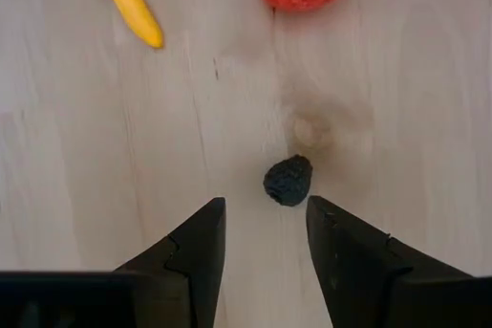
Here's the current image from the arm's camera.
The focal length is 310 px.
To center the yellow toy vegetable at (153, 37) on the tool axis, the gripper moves 53mm left and 60mm up.
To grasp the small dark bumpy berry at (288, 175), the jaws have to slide right.
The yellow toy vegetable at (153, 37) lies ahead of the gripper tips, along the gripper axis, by 86mm.
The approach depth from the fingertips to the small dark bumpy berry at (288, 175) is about 37mm.
